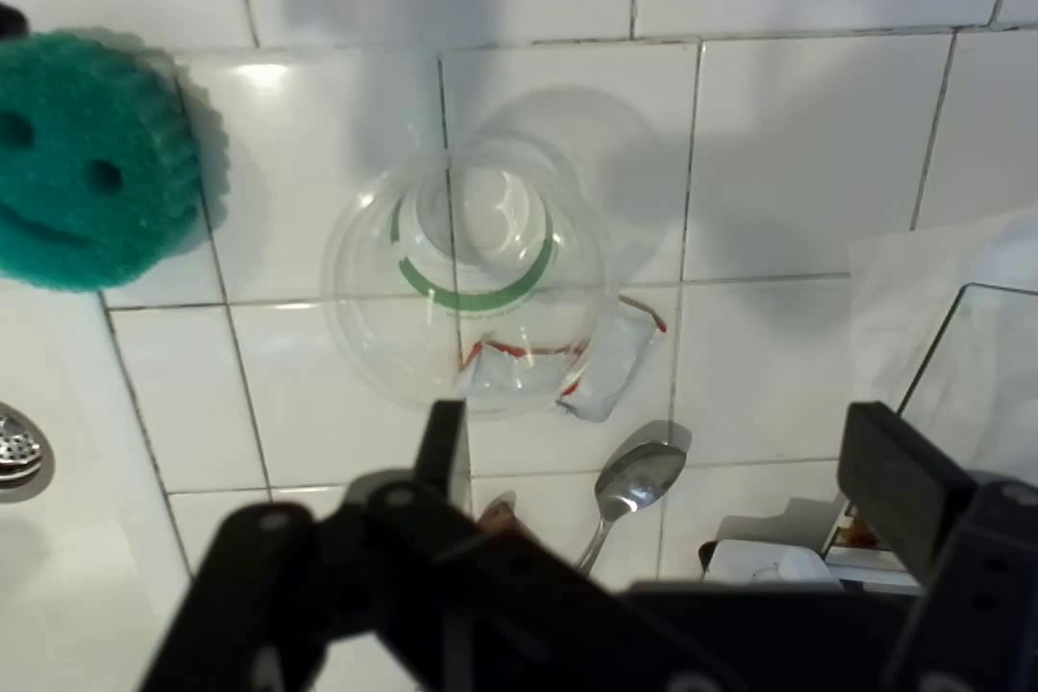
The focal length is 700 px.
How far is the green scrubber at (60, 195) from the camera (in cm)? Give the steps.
Actual span ~ 9.7 cm
Edges: (31, 36), (78, 291)
Apparent span = sqrt((78 - 31)**2 + (291 - 36)**2) = 259 px
Depth = focal length * actual span / apparent span = 700 * 9.7 / 259 = 26.2 cm
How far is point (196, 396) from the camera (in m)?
0.365
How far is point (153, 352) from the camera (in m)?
0.353
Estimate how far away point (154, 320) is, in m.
0.345
